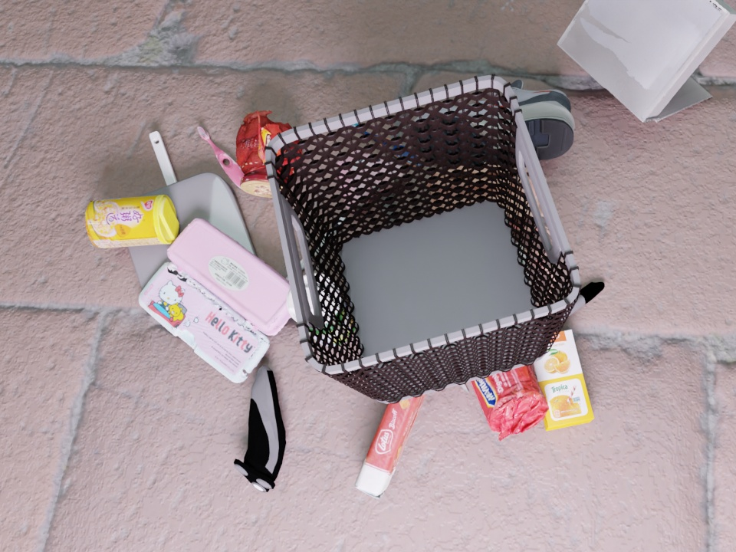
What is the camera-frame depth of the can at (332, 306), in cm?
90.2
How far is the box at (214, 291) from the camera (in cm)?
94.3
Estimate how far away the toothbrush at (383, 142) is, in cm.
103.3
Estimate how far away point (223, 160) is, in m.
1.030
